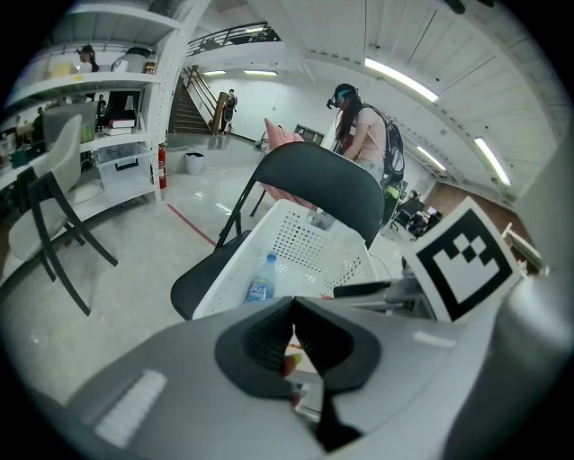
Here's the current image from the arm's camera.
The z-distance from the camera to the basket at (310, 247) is 16.7 in.
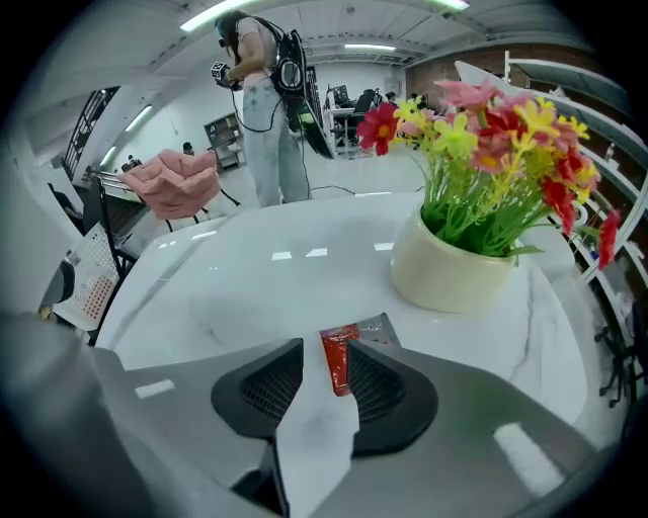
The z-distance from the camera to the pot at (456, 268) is 3.9 in.
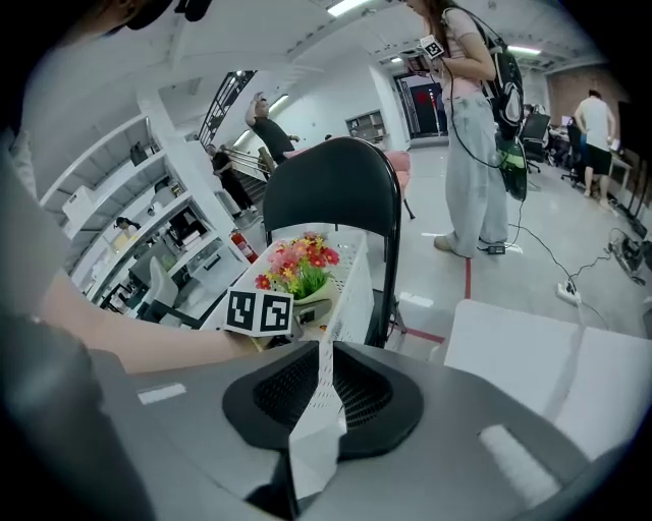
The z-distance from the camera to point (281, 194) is 16.1 in.
